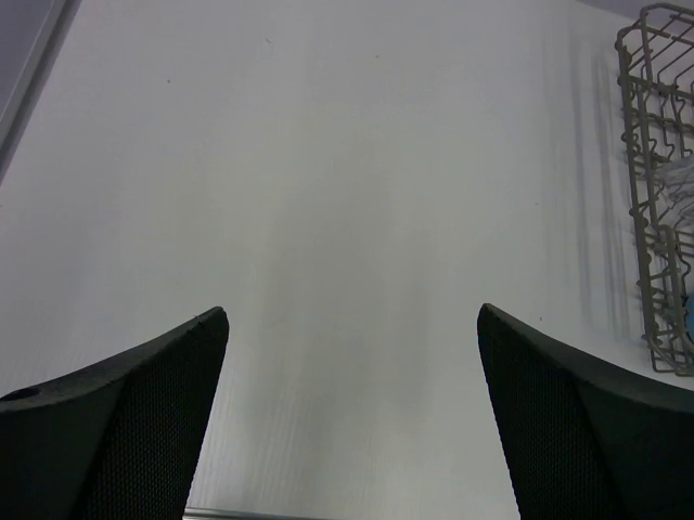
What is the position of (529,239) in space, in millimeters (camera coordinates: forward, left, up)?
(481, -201, 25)

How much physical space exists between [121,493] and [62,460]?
22 mm

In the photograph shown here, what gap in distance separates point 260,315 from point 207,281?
58 mm

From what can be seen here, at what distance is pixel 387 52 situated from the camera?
0.51 m

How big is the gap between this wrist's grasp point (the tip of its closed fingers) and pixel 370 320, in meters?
0.27

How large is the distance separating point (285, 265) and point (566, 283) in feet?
1.03

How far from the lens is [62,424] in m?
0.07

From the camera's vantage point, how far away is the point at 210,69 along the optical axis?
45.3 centimetres

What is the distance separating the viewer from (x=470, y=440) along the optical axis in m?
0.40

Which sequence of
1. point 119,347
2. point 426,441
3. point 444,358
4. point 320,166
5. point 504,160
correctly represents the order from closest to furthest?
point 119,347, point 426,441, point 444,358, point 320,166, point 504,160

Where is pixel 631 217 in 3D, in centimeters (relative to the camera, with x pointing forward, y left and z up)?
(52.6, -34.9, 5.6)

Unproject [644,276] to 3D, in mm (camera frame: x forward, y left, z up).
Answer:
(486, -337, -18)

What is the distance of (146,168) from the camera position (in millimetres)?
407

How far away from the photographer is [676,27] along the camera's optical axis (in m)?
0.63

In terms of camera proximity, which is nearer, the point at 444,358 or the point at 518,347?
the point at 518,347

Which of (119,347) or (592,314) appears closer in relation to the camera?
(119,347)

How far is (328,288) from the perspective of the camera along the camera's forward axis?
413 mm

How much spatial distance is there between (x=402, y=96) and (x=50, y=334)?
429 millimetres

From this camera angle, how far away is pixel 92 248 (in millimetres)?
376

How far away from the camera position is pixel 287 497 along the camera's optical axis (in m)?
0.35

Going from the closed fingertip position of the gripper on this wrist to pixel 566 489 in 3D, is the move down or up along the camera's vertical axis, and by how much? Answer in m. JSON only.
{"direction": "down", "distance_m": 0.028}

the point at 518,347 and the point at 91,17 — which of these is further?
the point at 91,17

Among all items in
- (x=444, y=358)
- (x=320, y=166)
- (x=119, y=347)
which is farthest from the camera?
(x=320, y=166)

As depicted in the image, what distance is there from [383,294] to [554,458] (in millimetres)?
333

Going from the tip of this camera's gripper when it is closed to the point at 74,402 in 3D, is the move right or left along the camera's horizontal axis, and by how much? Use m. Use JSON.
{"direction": "left", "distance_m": 0.045}

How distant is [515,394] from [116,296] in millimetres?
359

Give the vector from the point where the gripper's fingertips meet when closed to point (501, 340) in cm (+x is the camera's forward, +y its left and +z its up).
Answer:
(-2.5, -4.5, -0.5)
